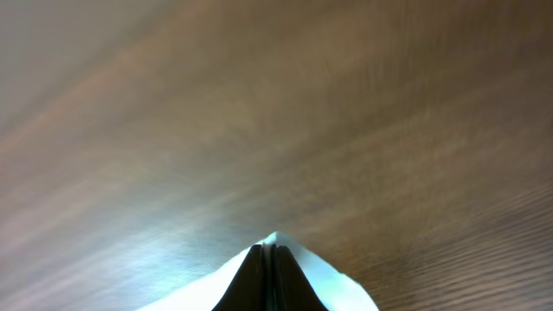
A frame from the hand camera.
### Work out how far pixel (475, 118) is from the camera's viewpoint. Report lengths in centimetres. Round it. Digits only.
20

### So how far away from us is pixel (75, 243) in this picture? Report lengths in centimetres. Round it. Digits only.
30

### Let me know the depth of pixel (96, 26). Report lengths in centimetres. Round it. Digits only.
34

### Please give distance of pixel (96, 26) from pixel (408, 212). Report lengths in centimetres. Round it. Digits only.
40

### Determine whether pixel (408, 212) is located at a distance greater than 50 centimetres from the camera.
No

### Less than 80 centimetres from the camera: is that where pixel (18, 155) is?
Yes

